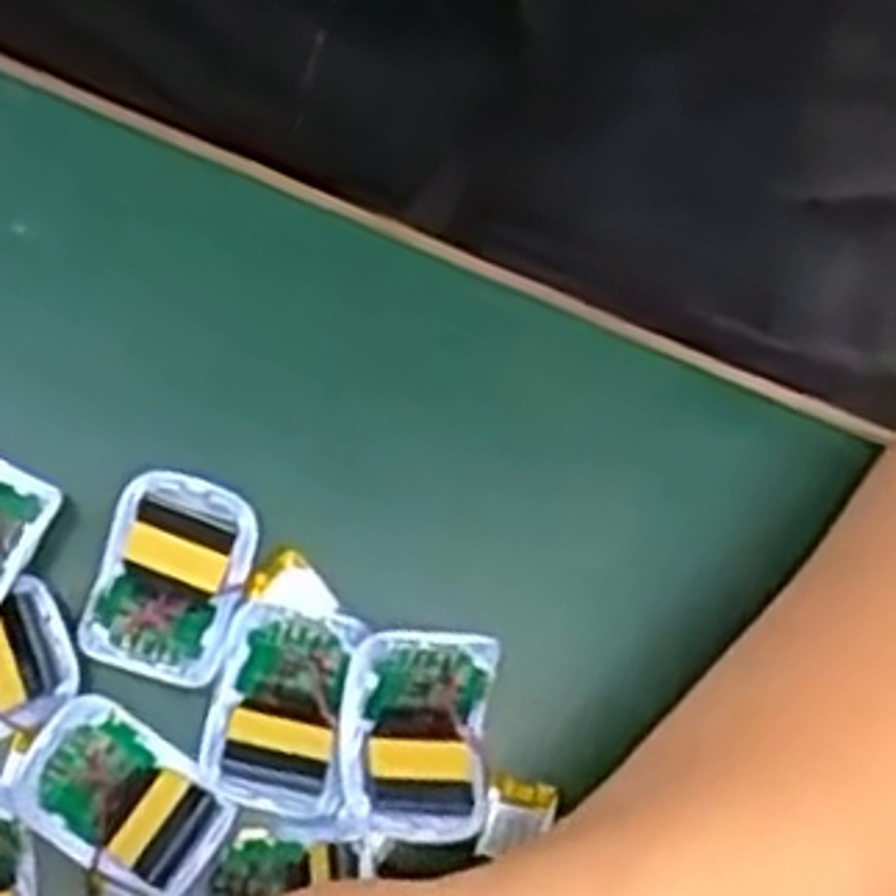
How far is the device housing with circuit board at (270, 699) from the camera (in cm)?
36.2
